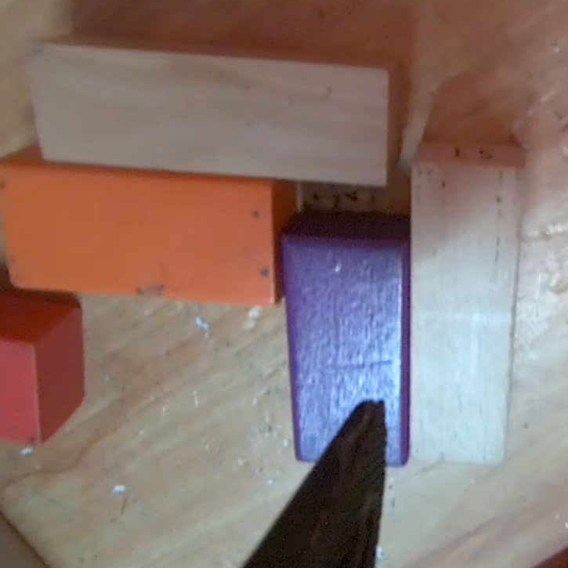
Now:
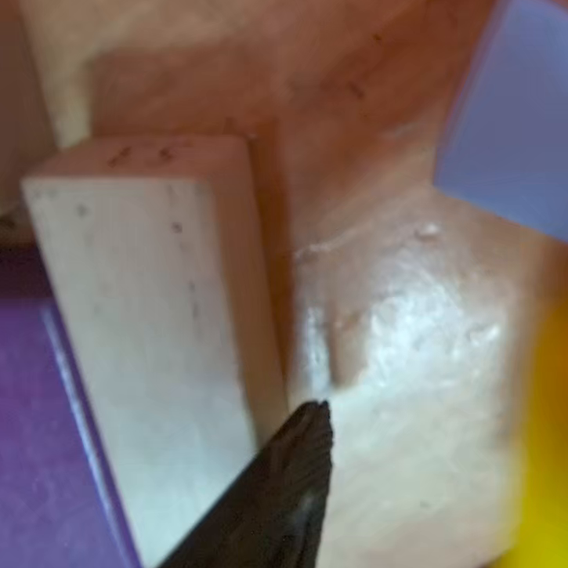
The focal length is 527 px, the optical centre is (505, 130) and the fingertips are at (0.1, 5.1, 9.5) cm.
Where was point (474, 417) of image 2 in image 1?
out of view
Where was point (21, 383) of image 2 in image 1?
[372, 302]
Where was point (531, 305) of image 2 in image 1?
out of view
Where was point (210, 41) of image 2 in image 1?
[510, 83]
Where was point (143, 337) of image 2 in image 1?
[458, 275]
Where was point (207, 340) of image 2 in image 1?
[498, 280]
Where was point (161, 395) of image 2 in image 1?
[459, 319]
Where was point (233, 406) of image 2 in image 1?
[504, 331]
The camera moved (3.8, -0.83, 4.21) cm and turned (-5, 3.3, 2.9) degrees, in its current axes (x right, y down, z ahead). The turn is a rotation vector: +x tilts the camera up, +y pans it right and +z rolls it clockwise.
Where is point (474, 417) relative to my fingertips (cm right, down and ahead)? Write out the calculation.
In image 1: out of view, so can't triangulate
Depth by eye ~ 10.7 cm
Right of the camera ~ -0.6 cm
Down from the camera ~ 5.5 cm
Offset = (right, down, depth) - fingertips = (-0.6, 5.5, 10.7) - (0.1, 5.1, 9.5) = (-0.7, 0.4, 1.2) cm
Between the fingers? maybe
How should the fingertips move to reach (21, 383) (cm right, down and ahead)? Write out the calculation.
In image 1: (372, 302)
Lens distortion: small
Corrected for the turn = (372, 302) rotated by (5, -3.3, -2.9) degrees = (351, 262)
Parallax in x = 351 - 21 = 330 px
Pixels from centre = 351 - 505 = -154 px
Depth = (focal length * move right - pixels from centre * move ahead) / parallax = (527 * 3.8 - (-154) * 4.21) / 330 = (2002.6 - (-648.34)) / 330 = 2650.94 / 330 = 8.0 cm
Right of the camera ~ -7.4 cm
Down from the camera ~ 3.6 cm
Offset = (right, down, depth) - fingertips = (-7.4, 3.6, 8.0) - (0.1, 5.1, 9.5) = (-7.5, -1.5, -1.5) cm
Between the fingers? no
